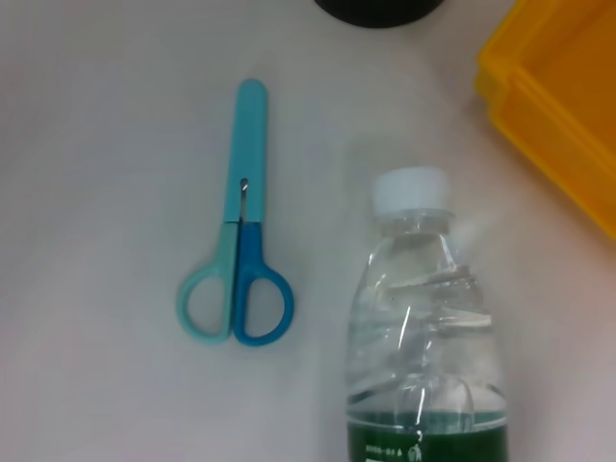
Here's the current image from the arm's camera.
<question>What's the z-distance of the white cap located at <413, 189> from the camera? Answer in a sentence.</question>
<answer>The white cap located at <413, 189> sits about 9.2 in away.</answer>
<question>So how far away from us is point <492, 432> in this picture? Answer in a sentence.</question>
<answer>Point <492, 432> sits about 8.1 in away.</answer>
<question>What's the z-distance of point <426, 143> from the camera? Answer in a sentence.</question>
<answer>Point <426, 143> sits about 10.6 in away.</answer>
<question>Is it more than 30 in from the camera to point <70, 57>?</question>
<answer>No.</answer>
<question>How far away from the viewer does point <140, 185> sit? Tell me briefly.</question>
<answer>Somewhere near 10.7 in.</answer>
<question>Estimate how far from the lens point <107, 370> is. Answer in a sentence.</question>
<answer>The camera is 10.3 in from point <107, 370>.</answer>
<question>I'd like to know the distance between point <107, 370> and point <426, 143>. Answer in a sentence.</question>
<answer>My estimate is 6.9 in.</answer>
